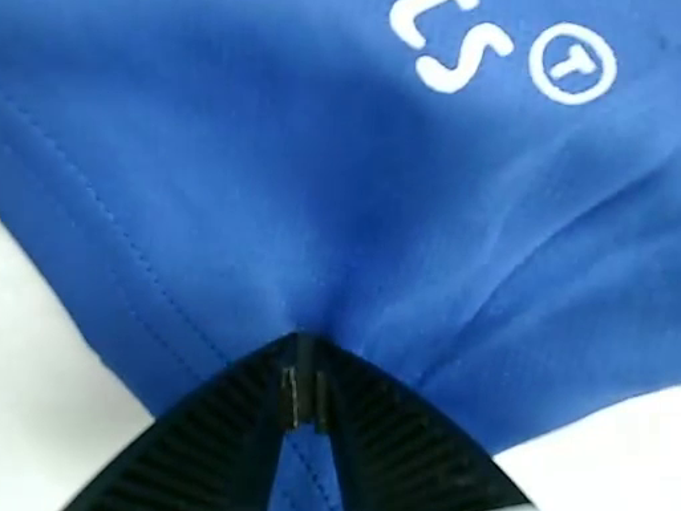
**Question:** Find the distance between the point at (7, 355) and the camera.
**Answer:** About 124 millimetres

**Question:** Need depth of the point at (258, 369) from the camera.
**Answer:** About 115 millimetres

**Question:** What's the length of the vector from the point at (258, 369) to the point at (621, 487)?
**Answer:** About 81 millimetres

